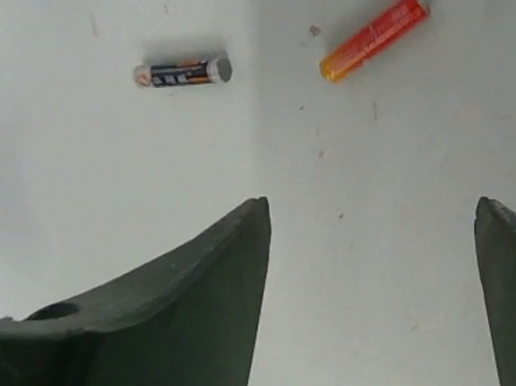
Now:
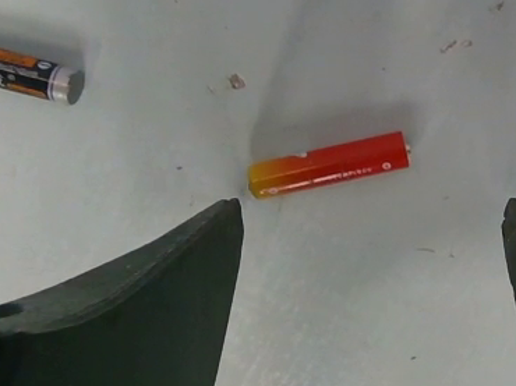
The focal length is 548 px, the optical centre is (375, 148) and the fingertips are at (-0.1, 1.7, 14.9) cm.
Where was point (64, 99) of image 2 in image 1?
[219, 79]
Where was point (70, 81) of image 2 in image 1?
[218, 65]
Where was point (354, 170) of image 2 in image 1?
[389, 34]
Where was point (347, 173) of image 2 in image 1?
[385, 38]
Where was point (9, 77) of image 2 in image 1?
[188, 74]
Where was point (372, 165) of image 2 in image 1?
[401, 25]
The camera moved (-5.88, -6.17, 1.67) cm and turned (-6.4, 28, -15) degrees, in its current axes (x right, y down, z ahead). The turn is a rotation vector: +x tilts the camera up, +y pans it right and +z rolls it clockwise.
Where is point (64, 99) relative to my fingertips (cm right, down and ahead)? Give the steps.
Same point in image 1: (219, 79)
Lens distortion: small
Without the rotation = (219, 79) rotated by (6.4, -28, 15) degrees = (-113, -114)
Shift in y = -114 - 99 = -213 px
Pixels from centre = -114 - 148 = -262 px
Depth = (focal length · move down - pixels from centre · move ahead) / shift = (548 · (-6.17) - (-262) · 1.67) / (-213) = (-3381.16 - (-437.54)) / (-213) = -2943.62 / (-213) = 13.8 cm
Right of the camera = (x - centre x) · depth / focal length = (64 - 375) · 13.8 / 548 = -7.8 cm
Down from the camera = (y - centre y) · depth / focal length = (99 - 148) · 13.8 / 548 = -1.2 cm
Offset = (right, down, depth) - fingertips = (-7.8, -1.2, 13.8) - (-0.1, 1.7, 14.9) = (-7.7, -2.9, -1.1) cm
Between the fingers? no
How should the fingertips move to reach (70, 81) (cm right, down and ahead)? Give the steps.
Same point in image 1: (218, 65)
Lens distortion: small
Without the rotation = (218, 65) rotated by (6.4, -28, 15) degrees = (-111, -133)
Shift in y = -133 - 81 = -214 px
Pixels from centre = -133 - 148 = -281 px
Depth = (focal length · move down - pixels from centre · move ahead) / shift = (548 · (-6.17) - (-281) · 1.67) / (-214) = (-3381.16 - (-469.27)) / (-214) = -2911.89 / (-214) = 13.6 cm
Right of the camera = (x - centre x) · depth / focal length = (70 - 375) · 13.6 / 548 = -7.6 cm
Down from the camera = (y - centre y) · depth / focal length = (81 - 148) · 13.6 / 548 = -1.7 cm
Offset = (right, down, depth) - fingertips = (-7.6, -1.7, 13.6) - (-0.1, 1.7, 14.9) = (-7.5, -3.4, -1.3) cm
Between the fingers? no
